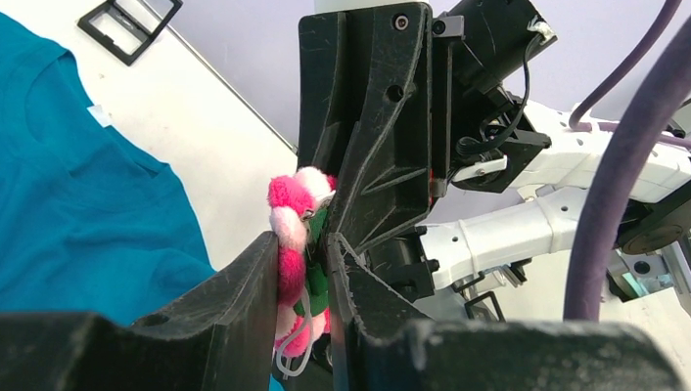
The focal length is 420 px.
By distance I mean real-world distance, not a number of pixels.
Measure how far pixel (324, 203) and pixel (120, 316) are from each other. Tell me briefly.
=> That's roughly 25.3 cm.
How far is pixel (324, 203) from me, looking through this camera? Tell me briefly.
=> 16.2 cm, roughly.
Which one is farther, camera-wise: pixel (423, 201) or pixel (120, 316)? Tell me briefly.
=> pixel (120, 316)
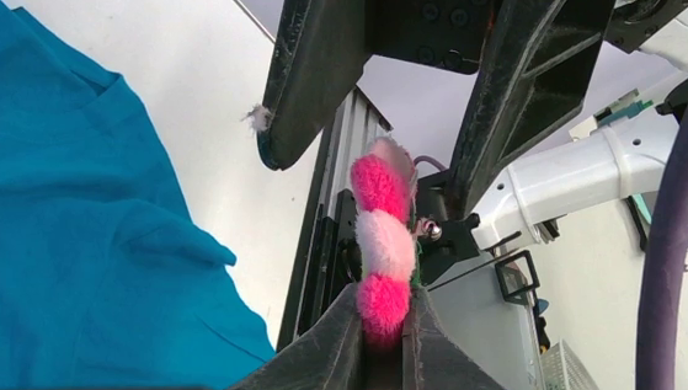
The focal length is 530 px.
Measure how far pixel (341, 217) and pixel (345, 320) are from each other. Tell me briefly.
=> That's roughly 46.7 cm.
How far is pixel (345, 320) from me, looking through this camera? Tell me briefly.
=> 11.1 cm, roughly.
Which one is farther, camera-wise: pixel (501, 105) or pixel (235, 239)? Tell me briefly.
=> pixel (235, 239)
